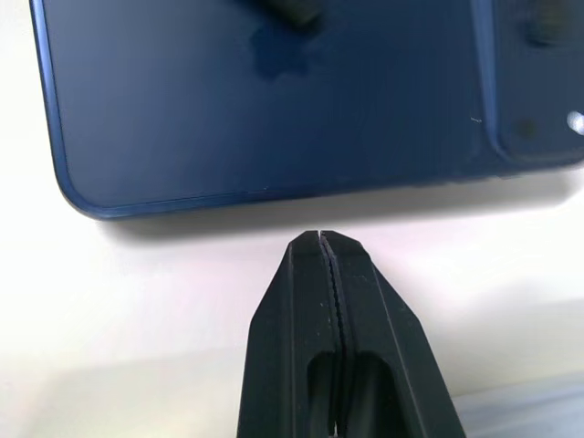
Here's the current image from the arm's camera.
How far from the camera would you say point 297,267 is? Use cm. No need to be exact. Tell me briefly. Close to 7 cm.
Point 282,267 and point 393,177: which one is nearer to the camera? Tell me briefly. Point 282,267 sits closer.
If I'm looking through this camera, how far away is point 110,200? Use cm. No need to be exact. Tell me briefly. That's 9 cm.
